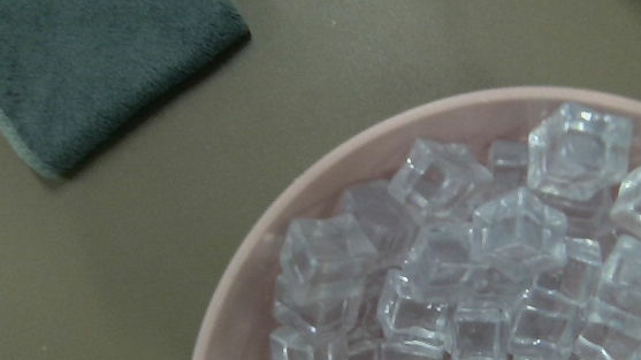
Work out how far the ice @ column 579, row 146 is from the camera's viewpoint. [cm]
Roughly 16.0 cm.
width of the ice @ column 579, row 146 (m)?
Roughly 0.030 m.
